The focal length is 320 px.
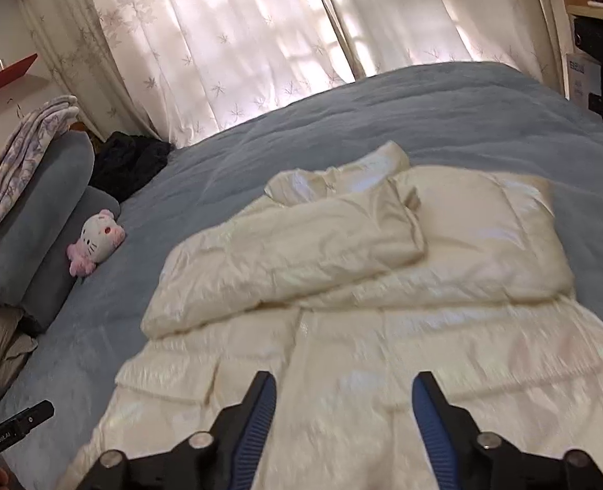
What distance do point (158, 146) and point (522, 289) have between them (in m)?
1.63

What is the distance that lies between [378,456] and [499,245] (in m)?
0.21

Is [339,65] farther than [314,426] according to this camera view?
Yes

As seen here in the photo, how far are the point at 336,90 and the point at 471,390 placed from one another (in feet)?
3.98

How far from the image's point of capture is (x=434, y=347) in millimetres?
236

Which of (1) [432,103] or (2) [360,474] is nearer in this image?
(2) [360,474]

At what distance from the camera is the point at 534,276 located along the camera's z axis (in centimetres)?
22.7

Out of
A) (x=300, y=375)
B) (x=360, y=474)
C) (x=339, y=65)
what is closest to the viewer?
(x=360, y=474)

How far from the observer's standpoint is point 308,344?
295 millimetres

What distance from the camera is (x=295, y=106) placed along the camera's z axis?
47.20 inches

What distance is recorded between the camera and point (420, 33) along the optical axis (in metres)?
1.04

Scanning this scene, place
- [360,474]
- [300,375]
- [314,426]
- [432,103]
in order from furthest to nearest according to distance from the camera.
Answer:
1. [432,103]
2. [300,375]
3. [314,426]
4. [360,474]

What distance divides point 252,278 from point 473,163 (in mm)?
395

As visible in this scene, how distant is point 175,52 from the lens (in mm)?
1257

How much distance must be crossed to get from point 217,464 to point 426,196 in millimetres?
358

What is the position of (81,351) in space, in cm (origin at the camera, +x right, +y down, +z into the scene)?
(-49.6, 20.5, 56.6)

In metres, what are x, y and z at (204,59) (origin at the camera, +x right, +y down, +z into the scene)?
(-0.468, -0.867, 1.277)

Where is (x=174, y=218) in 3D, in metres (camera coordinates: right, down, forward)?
(-0.341, -0.080, 0.826)

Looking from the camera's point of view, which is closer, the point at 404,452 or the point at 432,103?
the point at 404,452

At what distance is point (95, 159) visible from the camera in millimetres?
1351

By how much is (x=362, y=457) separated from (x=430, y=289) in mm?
158

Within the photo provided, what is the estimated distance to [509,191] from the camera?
306 mm

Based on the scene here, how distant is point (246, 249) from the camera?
406 mm
